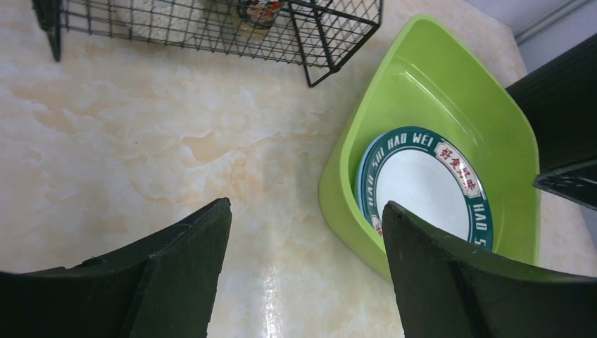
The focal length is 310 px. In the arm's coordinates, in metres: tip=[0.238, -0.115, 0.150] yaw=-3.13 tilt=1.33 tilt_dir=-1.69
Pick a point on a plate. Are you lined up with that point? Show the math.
Plate: at (417, 172)
Where the gripper would land if lowered vertically: (225, 251)
Error right in the picture ≈ 0.227 m
Error up in the picture ≈ 0.114 m
Picture right, in the arm's axes = (cos(yaw), sin(yaw)) = (cos(-3.13), sin(-3.13)) = (-1.000, -0.012)
Picture up, in the arm's axes = (-sin(yaw), cos(yaw)) = (0.012, -1.000)
Move = error right * picture right + error up * picture up = 0.227 * (-1.000, -0.012) + 0.114 * (0.012, -1.000) = (-0.226, -0.117) m
Target = tip + move = (0.238, -0.115) + (-0.226, -0.117) = (0.012, -0.232) m
Length of the move = sqrt((-0.226)^2 + (-0.117)^2) = 0.254 m
Lined up (within 0.02 m)? 0.254 >= 0.02, so no
